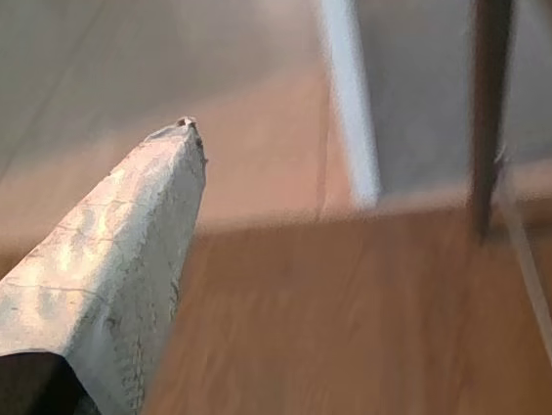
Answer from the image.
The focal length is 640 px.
I want to know how far point 450,197 is from point 432,335. Use meters. Answer: 0.253
Quick one: depth of point 432,335? Use meters. Answer: 0.827
Please report the distance between the lens and point 449,227. Use meters. Answer: 0.939
Which is nearer to the camera, would you say: point 540,124 or point 187,389? Answer: point 187,389
Work out which of point 450,197 and point 395,16 is closer to the camera. Answer: point 450,197
